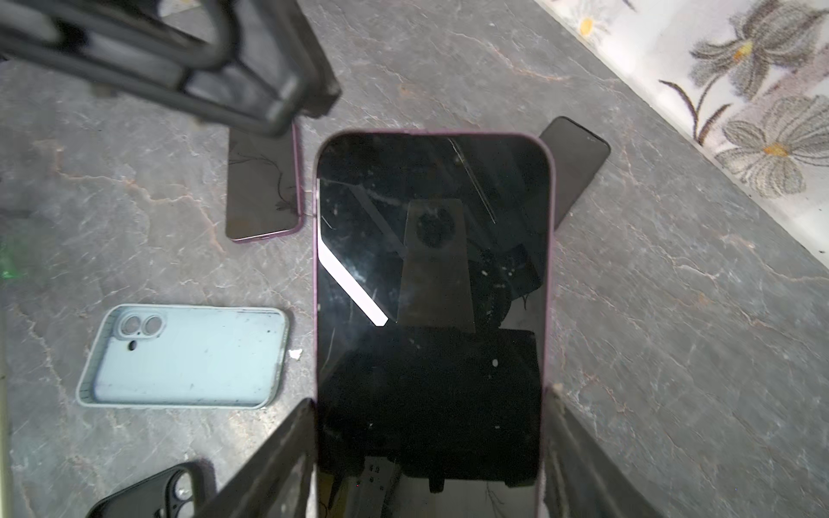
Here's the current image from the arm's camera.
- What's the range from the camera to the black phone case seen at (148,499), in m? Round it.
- 0.21m
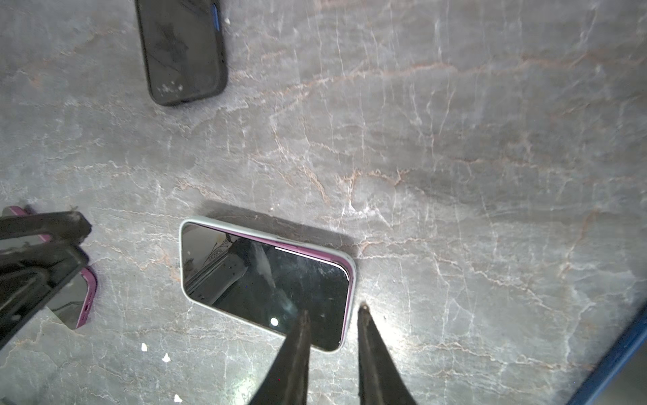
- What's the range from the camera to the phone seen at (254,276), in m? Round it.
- 0.18m
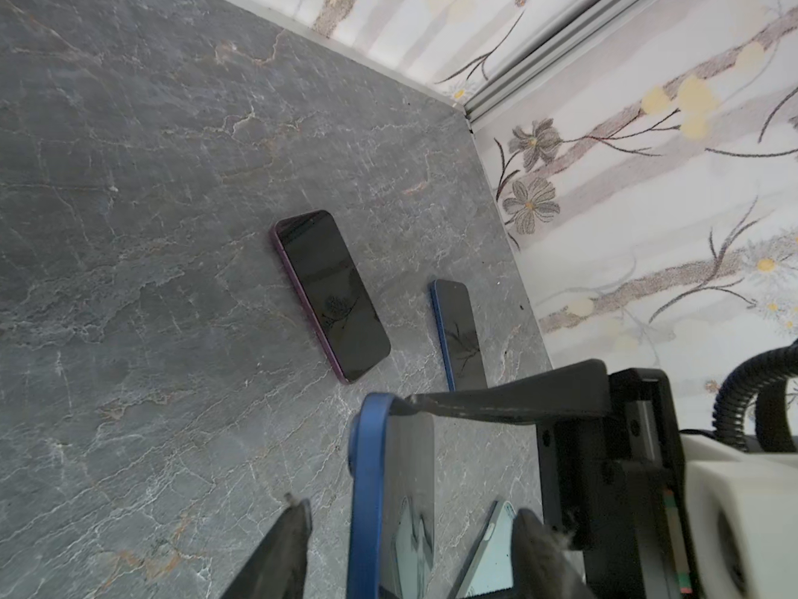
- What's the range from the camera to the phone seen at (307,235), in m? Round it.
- 0.36m
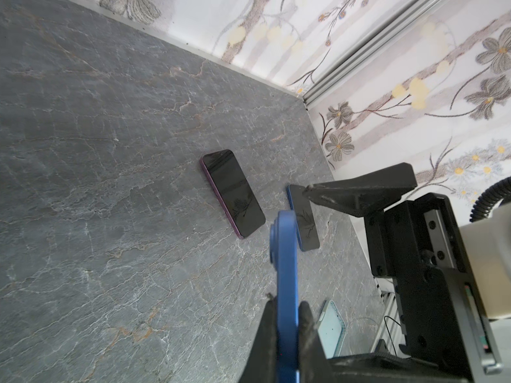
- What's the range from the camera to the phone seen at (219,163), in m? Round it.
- 0.37m
